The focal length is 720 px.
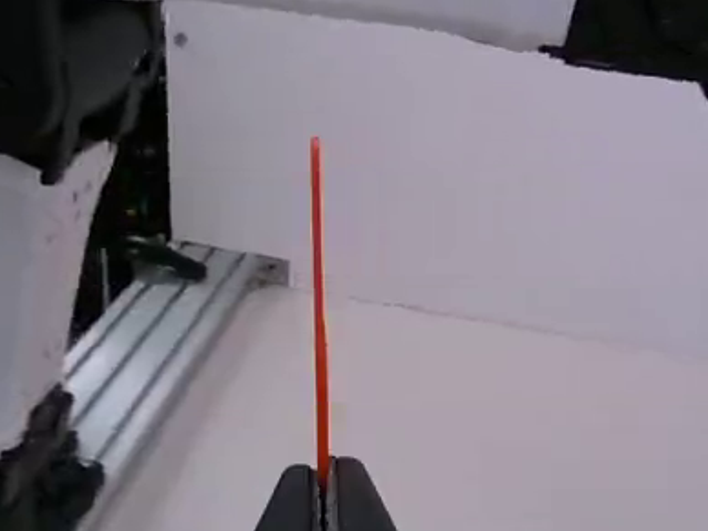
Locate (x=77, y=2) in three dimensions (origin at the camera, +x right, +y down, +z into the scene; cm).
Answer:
(-10.0, -9.5, 25.0)

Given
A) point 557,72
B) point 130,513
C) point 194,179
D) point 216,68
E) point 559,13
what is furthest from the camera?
point 194,179

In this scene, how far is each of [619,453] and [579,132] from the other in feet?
1.056

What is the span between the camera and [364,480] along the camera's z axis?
0.086 metres

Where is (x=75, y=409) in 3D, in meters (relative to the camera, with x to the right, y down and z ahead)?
(-0.250, 0.130, 0.636)

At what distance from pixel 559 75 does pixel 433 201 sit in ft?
0.623

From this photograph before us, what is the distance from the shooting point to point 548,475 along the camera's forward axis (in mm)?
669

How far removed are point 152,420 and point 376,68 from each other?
1.375 ft

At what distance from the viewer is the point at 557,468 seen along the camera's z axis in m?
0.676

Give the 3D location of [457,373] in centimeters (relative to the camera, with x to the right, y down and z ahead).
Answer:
(11.1, 11.6, 78.6)

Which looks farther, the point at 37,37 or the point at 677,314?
the point at 677,314

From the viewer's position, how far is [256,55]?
771 mm

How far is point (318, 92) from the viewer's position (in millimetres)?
776

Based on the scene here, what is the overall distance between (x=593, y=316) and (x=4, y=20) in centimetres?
73.9

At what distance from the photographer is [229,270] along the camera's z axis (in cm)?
86.4

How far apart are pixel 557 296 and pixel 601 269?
5.8cm

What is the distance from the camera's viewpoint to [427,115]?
768mm

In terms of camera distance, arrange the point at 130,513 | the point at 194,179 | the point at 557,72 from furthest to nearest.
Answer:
the point at 194,179, the point at 557,72, the point at 130,513

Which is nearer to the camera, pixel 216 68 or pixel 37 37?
pixel 37 37

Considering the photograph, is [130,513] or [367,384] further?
[367,384]

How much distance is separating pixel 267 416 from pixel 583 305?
15.29 inches

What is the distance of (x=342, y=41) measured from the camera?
745mm

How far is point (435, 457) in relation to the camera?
0.676 meters
